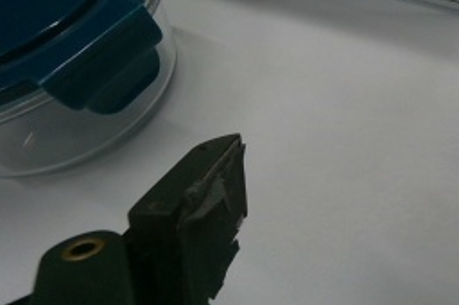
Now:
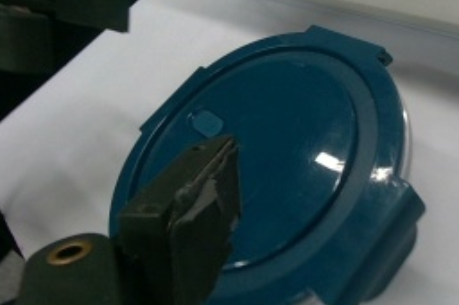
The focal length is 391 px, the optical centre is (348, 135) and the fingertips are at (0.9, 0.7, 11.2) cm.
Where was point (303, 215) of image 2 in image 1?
[32, 29]
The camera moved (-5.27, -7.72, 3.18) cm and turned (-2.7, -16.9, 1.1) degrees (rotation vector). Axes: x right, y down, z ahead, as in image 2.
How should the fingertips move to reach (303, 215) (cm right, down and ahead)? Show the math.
Same point in image 1: (32, 29)
Lens distortion: small
Corrected for the turn = (32, 29) rotated by (2.7, 16.9, -1.1) degrees = (186, 32)
Disparity in y = 32 - 215 = -183 px
Pixels from centre = 32 - 135 = -103 px
Depth = (focal length × move down - pixels from centre × move ahead) / disparity = (391 × (-7.72) - (-103) × 3.18) / (-183) = (-3018.52 - (-327.54)) / (-183) = -2690.98 / (-183) = 14.7 cm
Right of the camera = (x - centre x) × depth / focal length = (303 - 348) × 14.7 / 391 = -1.7 cm
Down from the camera = (y - centre y) × depth / focal length = (215 - 135) × 14.7 / 391 = 3.0 cm
From the fingertips = (right, down, depth) - fingertips = (-1.7, 3.0, 14.7) - (0.9, 0.7, 11.2) = (-2.6, 2.3, 3.5) cm
Between the fingers? no
